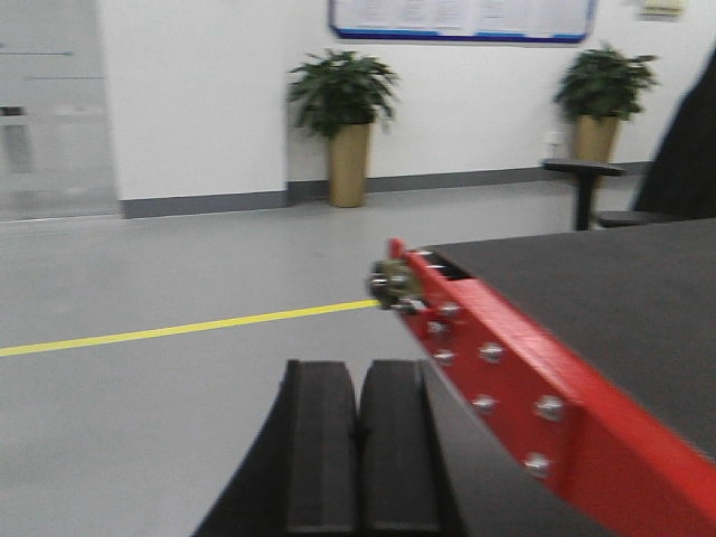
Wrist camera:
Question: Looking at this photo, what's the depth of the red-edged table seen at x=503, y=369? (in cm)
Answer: 48

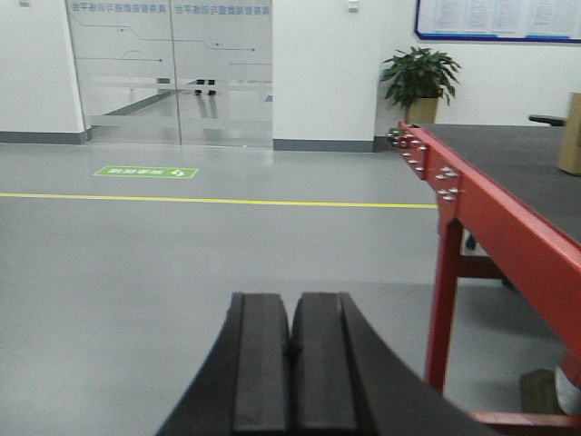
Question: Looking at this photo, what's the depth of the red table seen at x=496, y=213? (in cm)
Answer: 76

